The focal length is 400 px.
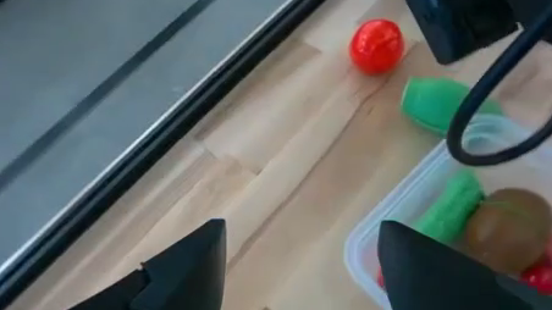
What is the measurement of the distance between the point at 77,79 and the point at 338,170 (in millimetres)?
1932

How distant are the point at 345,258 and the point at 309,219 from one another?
1.83 inches

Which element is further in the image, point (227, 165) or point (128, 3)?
point (128, 3)

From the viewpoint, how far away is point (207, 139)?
1.363 feet

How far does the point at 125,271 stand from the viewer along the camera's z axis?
35.5 centimetres

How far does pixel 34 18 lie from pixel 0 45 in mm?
242

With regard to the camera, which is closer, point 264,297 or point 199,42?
point 264,297

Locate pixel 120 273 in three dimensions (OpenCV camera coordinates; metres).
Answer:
(-0.142, 0.109, 0.354)

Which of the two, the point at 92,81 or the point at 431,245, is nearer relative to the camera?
the point at 431,245

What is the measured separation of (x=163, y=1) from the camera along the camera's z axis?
214.7 cm

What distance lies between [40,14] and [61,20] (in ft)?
0.561

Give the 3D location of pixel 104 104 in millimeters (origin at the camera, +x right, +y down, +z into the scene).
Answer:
(-804, -237, 1837)

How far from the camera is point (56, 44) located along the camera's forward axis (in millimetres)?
2109

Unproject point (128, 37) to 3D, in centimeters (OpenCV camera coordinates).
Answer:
(-76.4, -61.0, 204.8)

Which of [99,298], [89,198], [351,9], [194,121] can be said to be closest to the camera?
[99,298]

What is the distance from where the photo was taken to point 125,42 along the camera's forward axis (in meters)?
2.036

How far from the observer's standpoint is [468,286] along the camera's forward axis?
6.8 centimetres

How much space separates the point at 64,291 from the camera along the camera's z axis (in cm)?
35.4

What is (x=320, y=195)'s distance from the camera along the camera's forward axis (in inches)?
14.33

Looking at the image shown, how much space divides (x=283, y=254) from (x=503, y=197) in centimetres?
17.8

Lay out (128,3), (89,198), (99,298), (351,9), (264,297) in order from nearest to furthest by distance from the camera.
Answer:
(99,298) < (264,297) < (89,198) < (351,9) < (128,3)

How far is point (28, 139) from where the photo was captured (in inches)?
71.09

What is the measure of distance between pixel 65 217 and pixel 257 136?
20.6 centimetres
